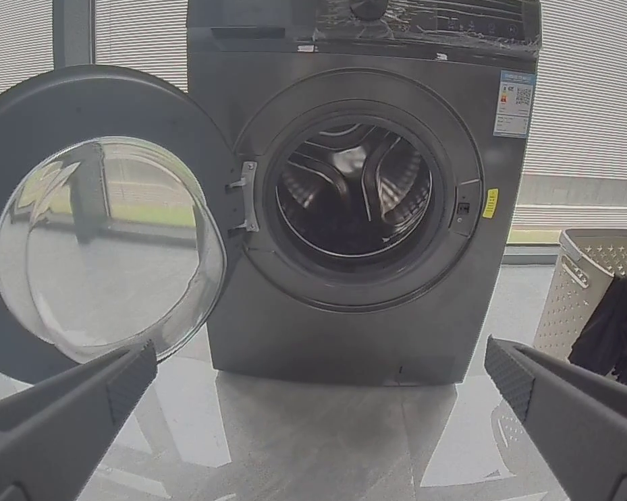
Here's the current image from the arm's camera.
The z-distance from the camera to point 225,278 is 18.6 inches.
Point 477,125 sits 20.3 inches from the camera.
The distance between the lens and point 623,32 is 34.7 inches.
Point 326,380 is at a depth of 31.9 inches.
